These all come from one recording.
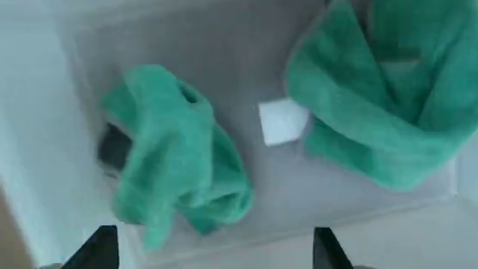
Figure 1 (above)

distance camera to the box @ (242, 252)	0.295 m
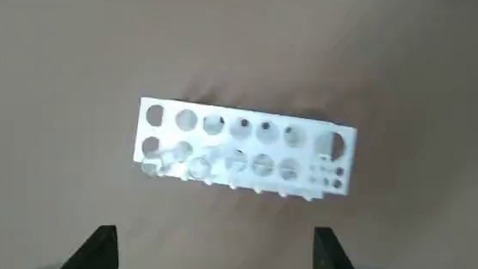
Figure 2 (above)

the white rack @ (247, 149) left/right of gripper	Right
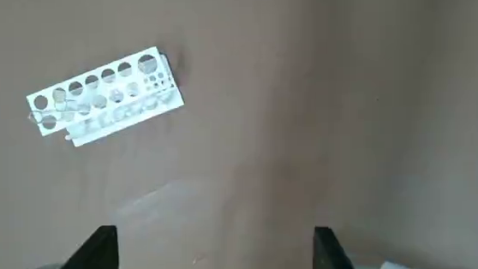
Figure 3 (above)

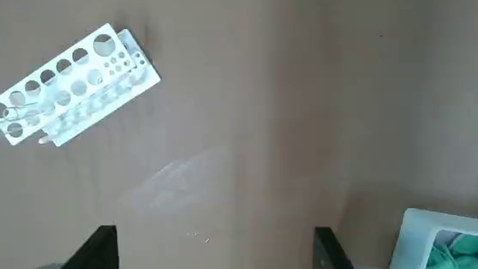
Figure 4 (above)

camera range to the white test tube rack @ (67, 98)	0.469 m
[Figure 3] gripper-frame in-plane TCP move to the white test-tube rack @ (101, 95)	Left 0.210 m; up 0.048 m
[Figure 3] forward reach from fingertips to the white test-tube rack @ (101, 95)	0.374 m
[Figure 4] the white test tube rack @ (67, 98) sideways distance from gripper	Left 0.235 m
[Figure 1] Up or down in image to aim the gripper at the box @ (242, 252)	Down
